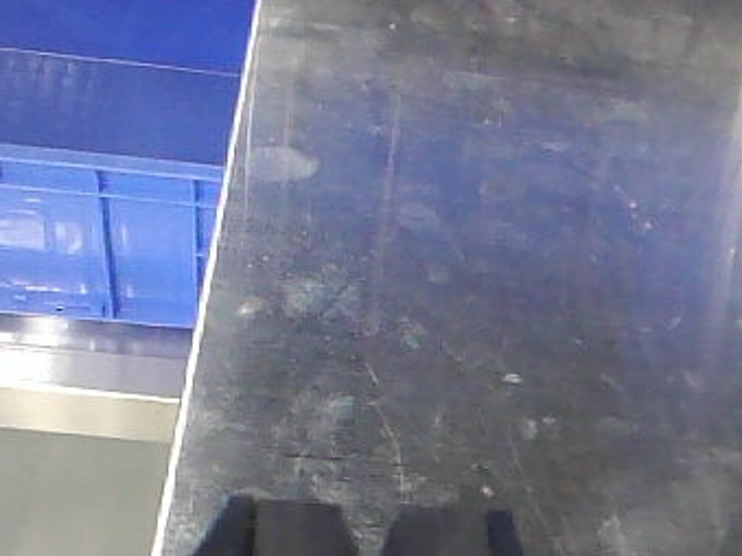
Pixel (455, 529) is 0.156 metres above the work surface.
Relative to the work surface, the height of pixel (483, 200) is 0.000 metres.
